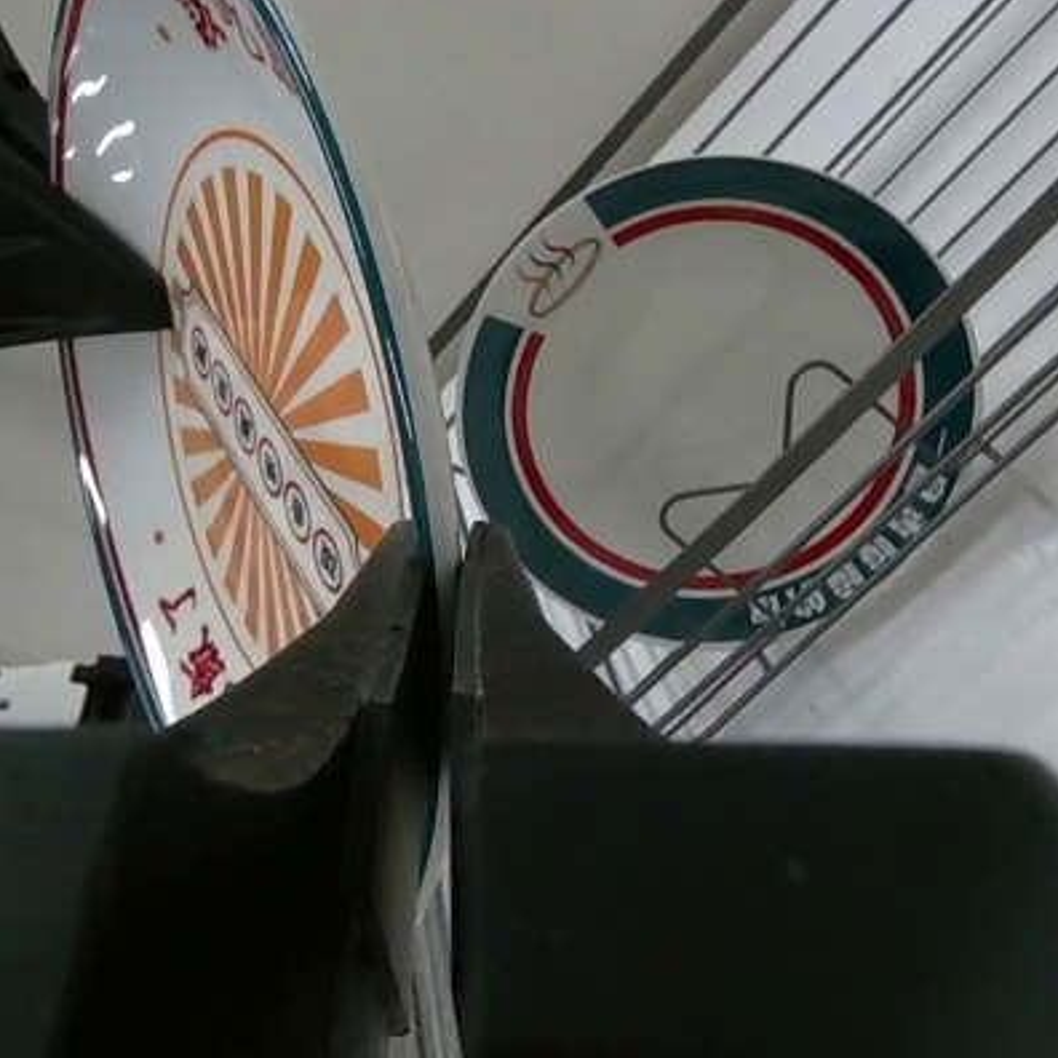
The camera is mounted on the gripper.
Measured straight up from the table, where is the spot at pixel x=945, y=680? 0.0 in
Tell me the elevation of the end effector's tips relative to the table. 9.7 in
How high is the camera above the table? 12.7 in
